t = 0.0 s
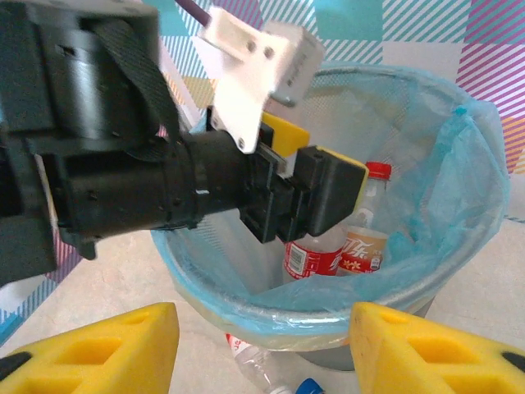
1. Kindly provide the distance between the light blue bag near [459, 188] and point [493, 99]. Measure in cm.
about 22.6 cm
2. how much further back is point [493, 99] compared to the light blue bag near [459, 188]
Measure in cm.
about 14.8 cm
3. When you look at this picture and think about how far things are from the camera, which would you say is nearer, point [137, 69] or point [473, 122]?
point [137, 69]
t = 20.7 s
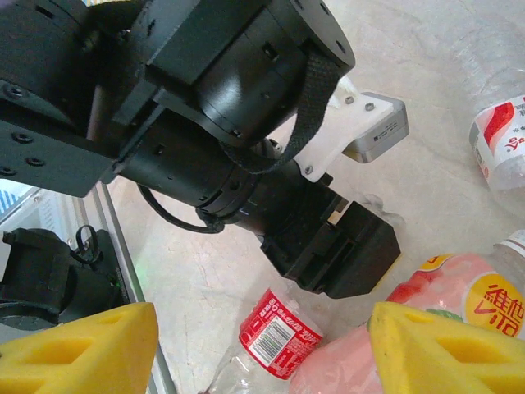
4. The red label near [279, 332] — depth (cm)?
about 24.4 cm
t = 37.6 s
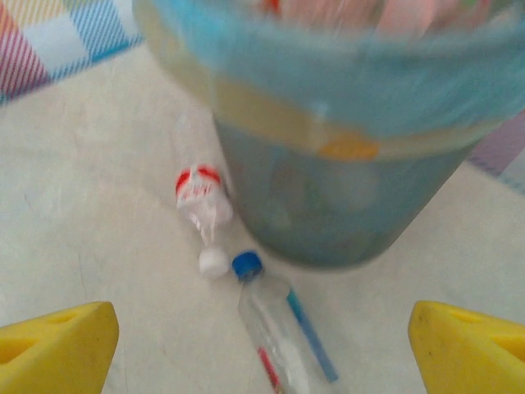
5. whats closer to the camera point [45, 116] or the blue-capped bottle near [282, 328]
the blue-capped bottle near [282, 328]
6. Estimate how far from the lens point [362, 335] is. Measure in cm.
about 32.4 cm
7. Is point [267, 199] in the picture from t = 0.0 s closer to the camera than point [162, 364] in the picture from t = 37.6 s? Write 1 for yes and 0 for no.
1
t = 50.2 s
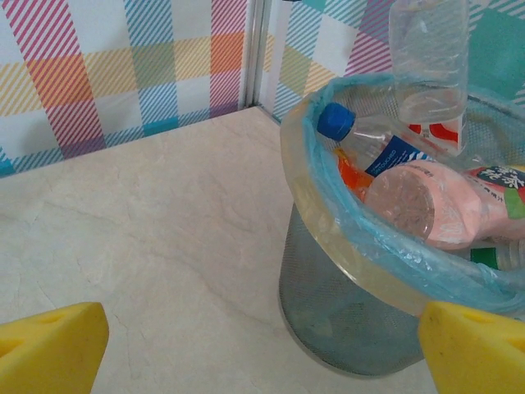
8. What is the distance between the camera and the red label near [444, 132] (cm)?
about 31.0 cm
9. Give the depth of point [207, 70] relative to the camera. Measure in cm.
about 74.4 cm
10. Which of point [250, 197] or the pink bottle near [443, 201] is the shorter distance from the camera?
the pink bottle near [443, 201]
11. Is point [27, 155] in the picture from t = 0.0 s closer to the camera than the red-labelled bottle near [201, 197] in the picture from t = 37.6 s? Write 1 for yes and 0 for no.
1
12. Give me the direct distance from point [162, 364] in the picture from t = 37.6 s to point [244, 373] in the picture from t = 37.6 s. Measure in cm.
about 8.3 cm
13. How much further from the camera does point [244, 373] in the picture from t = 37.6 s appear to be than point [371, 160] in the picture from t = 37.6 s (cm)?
about 11.9 cm
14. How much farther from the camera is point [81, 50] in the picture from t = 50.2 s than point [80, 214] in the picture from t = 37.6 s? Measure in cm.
13.9 cm
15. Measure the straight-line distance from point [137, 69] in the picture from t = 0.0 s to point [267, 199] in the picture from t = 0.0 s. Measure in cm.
about 10.4 cm
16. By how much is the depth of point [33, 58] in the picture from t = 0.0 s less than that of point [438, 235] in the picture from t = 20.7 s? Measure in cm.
16.1 cm
